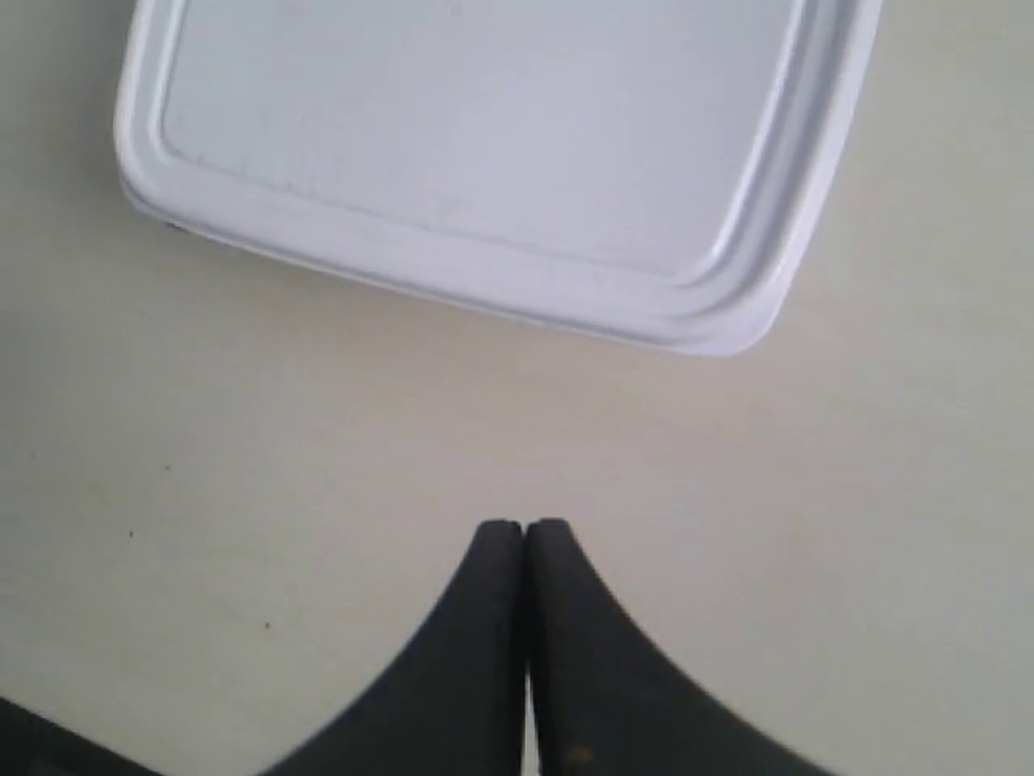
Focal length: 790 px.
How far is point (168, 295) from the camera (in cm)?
30.1
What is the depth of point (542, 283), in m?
0.20
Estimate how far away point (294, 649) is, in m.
0.27
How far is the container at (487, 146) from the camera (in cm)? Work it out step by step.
Actual span ≈ 18.6 cm
Edges: (121, 177), (832, 177)
Span in pixels = 832 − 121 = 711 px
Distance from the camera = focal length × actual span ÷ span in pixels = 790 × 18.6 ÷ 711 = 20.7 cm
